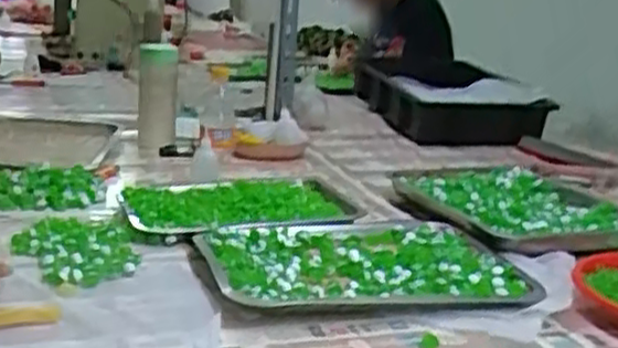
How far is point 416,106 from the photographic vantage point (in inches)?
68.39

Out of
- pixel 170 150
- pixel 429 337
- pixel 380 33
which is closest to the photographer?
pixel 429 337

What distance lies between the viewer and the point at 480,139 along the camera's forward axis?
5.862 ft

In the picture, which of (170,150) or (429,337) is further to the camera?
(170,150)

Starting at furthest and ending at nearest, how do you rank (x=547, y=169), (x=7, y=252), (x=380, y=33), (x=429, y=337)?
(x=380, y=33), (x=547, y=169), (x=7, y=252), (x=429, y=337)

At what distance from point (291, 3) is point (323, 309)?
38.21 inches

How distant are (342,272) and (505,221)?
0.250 meters

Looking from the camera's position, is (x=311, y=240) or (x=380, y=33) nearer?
(x=311, y=240)

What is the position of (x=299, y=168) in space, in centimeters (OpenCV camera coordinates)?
(-1.7, -1.0, 155.7)

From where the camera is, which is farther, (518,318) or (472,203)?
(472,203)

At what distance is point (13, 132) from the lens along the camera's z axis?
6.200 ft

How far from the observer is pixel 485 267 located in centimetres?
93.8

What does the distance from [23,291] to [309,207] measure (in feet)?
1.385

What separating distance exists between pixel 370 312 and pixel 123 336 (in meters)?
0.250

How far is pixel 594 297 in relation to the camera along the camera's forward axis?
0.884m

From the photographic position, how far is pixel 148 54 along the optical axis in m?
1.734

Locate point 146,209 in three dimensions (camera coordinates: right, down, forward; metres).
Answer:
(-0.220, 0.048, 1.131)

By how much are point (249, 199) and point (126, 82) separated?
1.631m

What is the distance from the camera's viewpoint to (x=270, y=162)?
5.070 ft

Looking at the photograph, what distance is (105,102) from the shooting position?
104.67 inches

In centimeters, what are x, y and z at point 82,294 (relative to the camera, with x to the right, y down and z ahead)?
(-24.3, 12.9, 89.3)

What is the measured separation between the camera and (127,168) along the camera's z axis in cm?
148.1

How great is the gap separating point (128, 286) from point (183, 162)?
0.669 m
